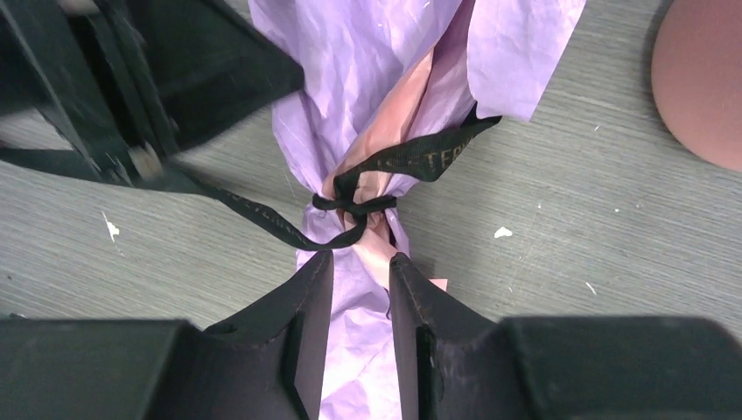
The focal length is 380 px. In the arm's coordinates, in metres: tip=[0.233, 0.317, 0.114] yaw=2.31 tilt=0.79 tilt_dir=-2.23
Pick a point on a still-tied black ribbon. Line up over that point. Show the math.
Still-tied black ribbon: at (421, 157)
Where the gripper would land: (376, 239)
Offset right in the image ≈ 0.022 m
Offset up in the image ≈ 0.042 m
Image right, in the arm's axes = (cos(yaw), sin(yaw)) = (cos(2.31), sin(2.31)) = (-0.674, 0.739)
Image up, in the arm's axes = (-sin(yaw), cos(yaw)) = (-0.739, -0.674)
Move = offset right · image right + offset up · image up = 0.022 · (-0.674, 0.739) + 0.042 · (-0.739, -0.674) = (-0.046, -0.012) m
New position = tip + move = (0.233, 0.317) + (-0.046, -0.012) = (0.187, 0.305) m
Distance to move = √((-0.046)² + (-0.012)²) = 0.048 m
Lined up already (within 0.02 m)? 0.048 ≥ 0.02, so no
